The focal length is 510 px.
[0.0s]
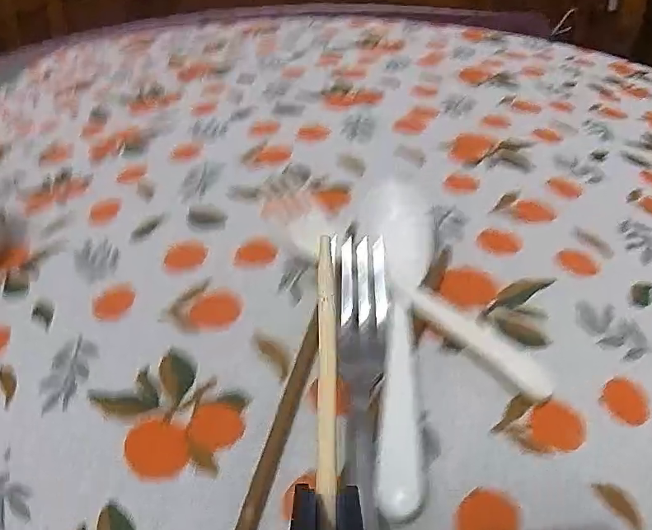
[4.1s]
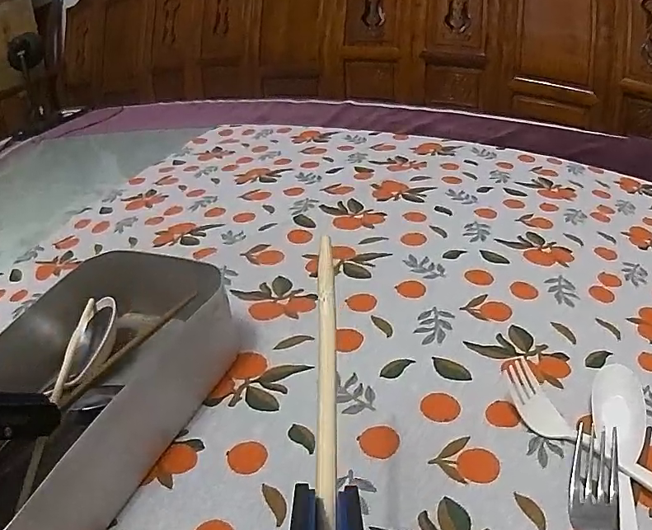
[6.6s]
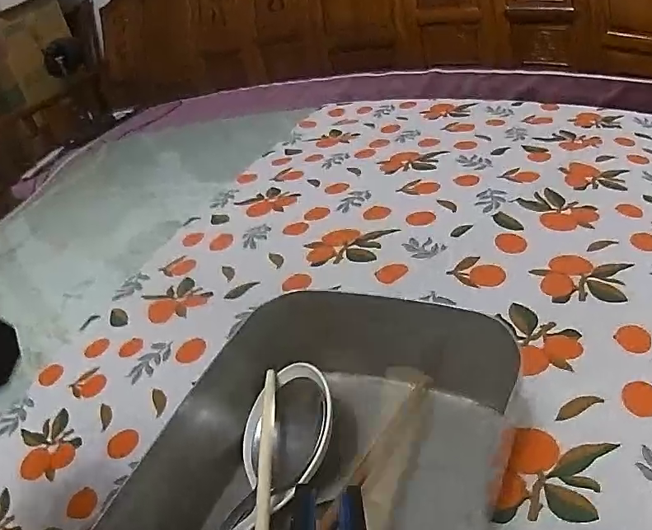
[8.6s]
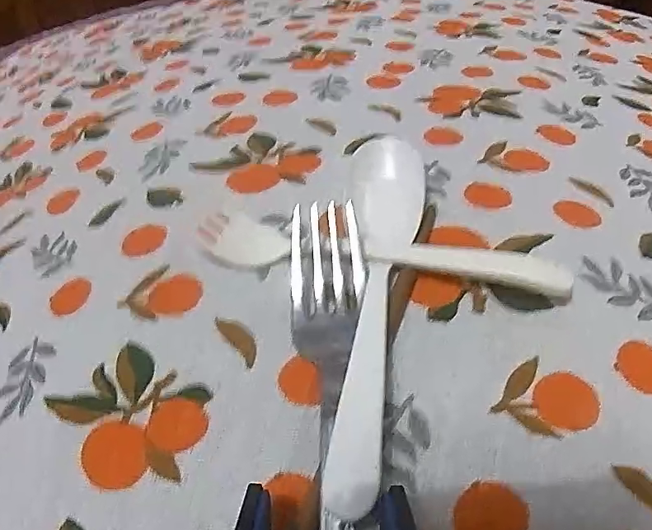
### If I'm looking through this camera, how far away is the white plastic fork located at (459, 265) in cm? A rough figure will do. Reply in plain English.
The camera sees the white plastic fork located at (459, 265) at a depth of 17 cm.

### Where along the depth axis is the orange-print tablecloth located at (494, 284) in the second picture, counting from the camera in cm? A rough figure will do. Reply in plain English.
The camera depth at the orange-print tablecloth located at (494, 284) in the second picture is 35 cm.

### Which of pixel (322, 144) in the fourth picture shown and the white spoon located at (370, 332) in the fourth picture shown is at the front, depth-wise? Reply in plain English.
Out of pixel (322, 144) in the fourth picture shown and the white spoon located at (370, 332) in the fourth picture shown, closest to the camera is the white spoon located at (370, 332) in the fourth picture shown.

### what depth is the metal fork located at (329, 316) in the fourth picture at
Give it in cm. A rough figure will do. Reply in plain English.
The metal fork located at (329, 316) in the fourth picture sits 17 cm from the camera.

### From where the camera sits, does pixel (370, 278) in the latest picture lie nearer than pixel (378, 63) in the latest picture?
Yep.

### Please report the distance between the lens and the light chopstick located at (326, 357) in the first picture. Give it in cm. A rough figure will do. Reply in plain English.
In camera coordinates, the light chopstick located at (326, 357) in the first picture has a depth of 15 cm.

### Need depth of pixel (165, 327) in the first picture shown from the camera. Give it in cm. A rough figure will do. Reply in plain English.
Pixel (165, 327) in the first picture shown sits 20 cm from the camera.

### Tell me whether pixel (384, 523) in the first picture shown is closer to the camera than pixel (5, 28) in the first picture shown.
Yep.

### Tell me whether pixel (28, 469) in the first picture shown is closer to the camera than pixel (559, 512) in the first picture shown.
Nope.

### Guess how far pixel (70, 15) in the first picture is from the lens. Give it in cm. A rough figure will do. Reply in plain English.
The camera sees pixel (70, 15) in the first picture at a depth of 127 cm.

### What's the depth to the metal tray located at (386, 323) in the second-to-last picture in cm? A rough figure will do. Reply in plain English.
From the look of it, the metal tray located at (386, 323) in the second-to-last picture is 22 cm from the camera.

